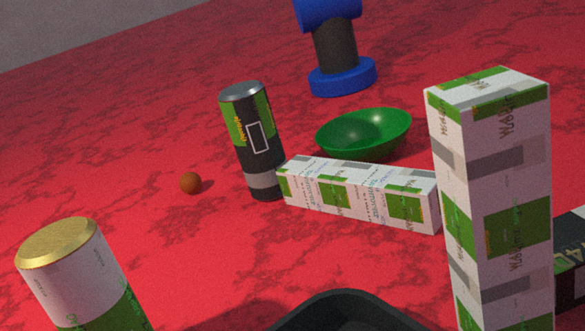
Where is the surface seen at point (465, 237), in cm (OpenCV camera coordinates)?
(9.3, 3.9, 25.1)

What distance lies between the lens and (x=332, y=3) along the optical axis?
0.74 meters

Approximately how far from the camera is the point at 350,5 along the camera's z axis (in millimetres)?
751

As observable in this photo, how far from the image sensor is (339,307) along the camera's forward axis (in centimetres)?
34.5

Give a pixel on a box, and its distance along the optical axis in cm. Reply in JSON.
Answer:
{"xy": [496, 197], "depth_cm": 23.2}

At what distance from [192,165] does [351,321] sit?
424 millimetres

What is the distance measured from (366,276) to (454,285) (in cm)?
10.4

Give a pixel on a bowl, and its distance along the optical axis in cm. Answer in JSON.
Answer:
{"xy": [364, 134], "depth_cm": 62.4}

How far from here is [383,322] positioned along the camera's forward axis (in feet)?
1.06

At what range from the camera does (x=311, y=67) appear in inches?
39.96

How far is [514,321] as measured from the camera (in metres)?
0.27

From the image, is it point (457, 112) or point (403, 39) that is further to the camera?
point (403, 39)

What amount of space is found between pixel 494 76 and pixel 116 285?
267mm

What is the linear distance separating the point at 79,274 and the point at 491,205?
0.805 feet

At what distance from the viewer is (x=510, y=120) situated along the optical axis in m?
0.22

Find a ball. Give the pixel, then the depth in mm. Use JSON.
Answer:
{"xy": [190, 183], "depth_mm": 601}

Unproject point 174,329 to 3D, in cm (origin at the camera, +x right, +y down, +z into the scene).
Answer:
(-9.9, 13.9, 39.6)

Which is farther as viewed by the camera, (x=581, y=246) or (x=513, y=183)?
(x=581, y=246)

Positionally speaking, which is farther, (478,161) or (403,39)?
(403,39)

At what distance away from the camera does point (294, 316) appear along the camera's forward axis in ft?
1.09
